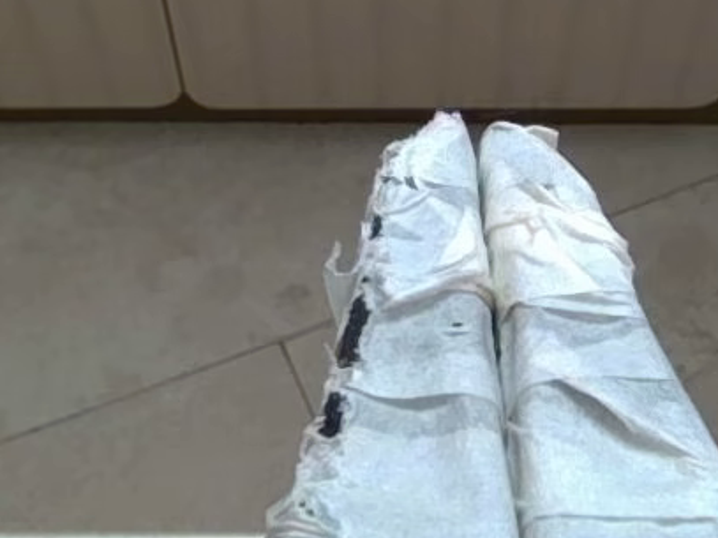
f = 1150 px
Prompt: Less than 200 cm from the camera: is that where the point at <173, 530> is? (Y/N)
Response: Y

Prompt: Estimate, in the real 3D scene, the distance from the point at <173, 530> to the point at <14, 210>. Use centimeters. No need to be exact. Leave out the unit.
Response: 31

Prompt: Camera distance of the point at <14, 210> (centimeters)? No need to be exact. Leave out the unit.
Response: 95

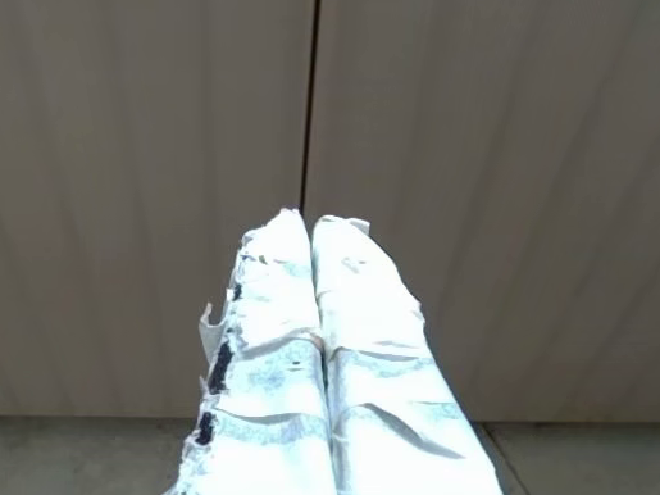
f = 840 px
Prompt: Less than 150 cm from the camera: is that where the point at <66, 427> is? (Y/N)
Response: Y

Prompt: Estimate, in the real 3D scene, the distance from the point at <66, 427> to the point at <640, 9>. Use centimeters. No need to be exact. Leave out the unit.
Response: 63

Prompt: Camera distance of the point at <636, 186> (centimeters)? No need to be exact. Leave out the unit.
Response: 53

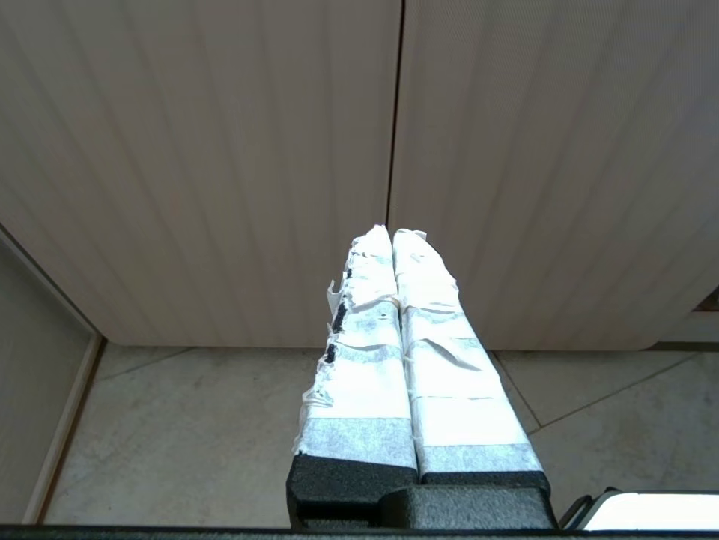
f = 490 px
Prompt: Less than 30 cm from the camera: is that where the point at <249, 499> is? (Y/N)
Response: N

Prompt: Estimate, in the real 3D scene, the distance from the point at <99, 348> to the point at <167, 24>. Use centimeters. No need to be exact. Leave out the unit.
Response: 65

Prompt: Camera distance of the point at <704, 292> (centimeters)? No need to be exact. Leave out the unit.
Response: 63

